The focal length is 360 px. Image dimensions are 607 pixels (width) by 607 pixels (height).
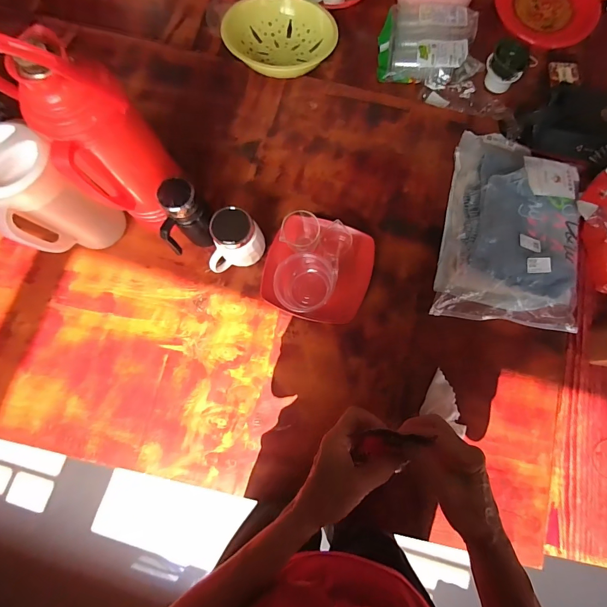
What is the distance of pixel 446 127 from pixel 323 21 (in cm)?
36.0

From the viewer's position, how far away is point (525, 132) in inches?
30.66

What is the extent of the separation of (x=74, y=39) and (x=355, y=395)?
1002 millimetres

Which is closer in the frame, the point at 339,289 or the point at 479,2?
the point at 339,289

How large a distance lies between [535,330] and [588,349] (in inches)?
4.16

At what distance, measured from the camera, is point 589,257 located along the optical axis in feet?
2.221

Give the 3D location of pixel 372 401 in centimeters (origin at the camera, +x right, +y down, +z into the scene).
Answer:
(13.5, 18.8, 66.8)

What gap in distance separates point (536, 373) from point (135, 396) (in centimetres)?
77.9

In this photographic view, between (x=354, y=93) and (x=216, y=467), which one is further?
(x=354, y=93)

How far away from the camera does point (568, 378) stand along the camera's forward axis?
650mm

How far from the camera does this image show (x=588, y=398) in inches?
25.20

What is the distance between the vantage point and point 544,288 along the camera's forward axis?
655 millimetres

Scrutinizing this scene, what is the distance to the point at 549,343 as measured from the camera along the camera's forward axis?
26.09 inches

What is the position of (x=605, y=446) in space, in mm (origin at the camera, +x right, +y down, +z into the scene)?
(583, 275, 621)

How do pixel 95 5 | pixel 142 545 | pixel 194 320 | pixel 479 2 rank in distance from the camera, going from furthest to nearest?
pixel 142 545
pixel 95 5
pixel 479 2
pixel 194 320

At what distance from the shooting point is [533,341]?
66.8 centimetres

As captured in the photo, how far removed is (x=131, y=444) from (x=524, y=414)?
740mm

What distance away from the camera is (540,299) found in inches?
25.99

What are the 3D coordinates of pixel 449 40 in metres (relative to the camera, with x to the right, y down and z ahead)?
(0.335, -0.594, 0.780)

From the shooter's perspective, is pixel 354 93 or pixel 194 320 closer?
pixel 194 320

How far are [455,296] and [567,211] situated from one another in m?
0.303

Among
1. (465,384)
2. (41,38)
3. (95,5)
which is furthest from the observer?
(95,5)

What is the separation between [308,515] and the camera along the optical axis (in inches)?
12.84
